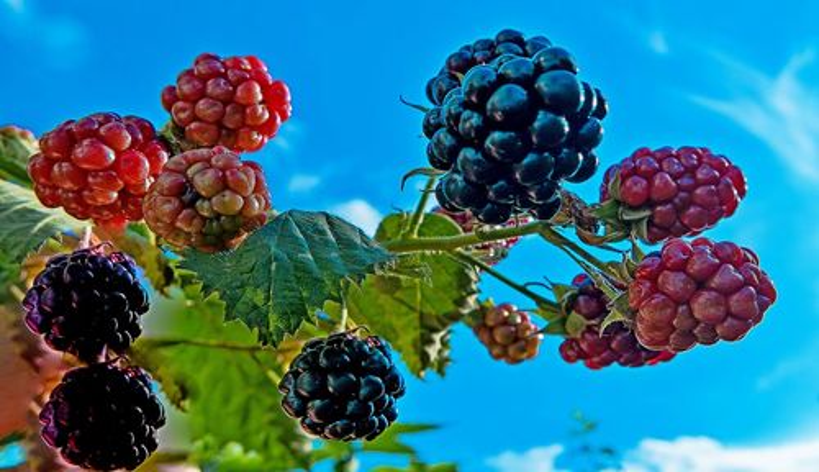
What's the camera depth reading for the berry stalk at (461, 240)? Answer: Approximately 30.2 cm.
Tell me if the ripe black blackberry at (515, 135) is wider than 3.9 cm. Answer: No.
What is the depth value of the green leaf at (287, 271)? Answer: Approximately 27.8 cm.
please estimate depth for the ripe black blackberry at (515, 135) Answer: Approximately 26.8 cm.
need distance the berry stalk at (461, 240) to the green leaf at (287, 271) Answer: Approximately 3.4 cm.
